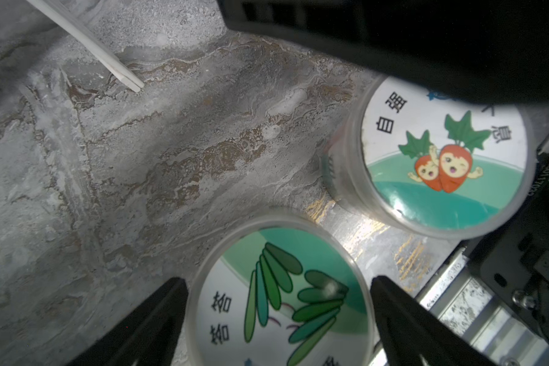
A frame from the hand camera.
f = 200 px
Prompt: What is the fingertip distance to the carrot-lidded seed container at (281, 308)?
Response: 1.3 cm

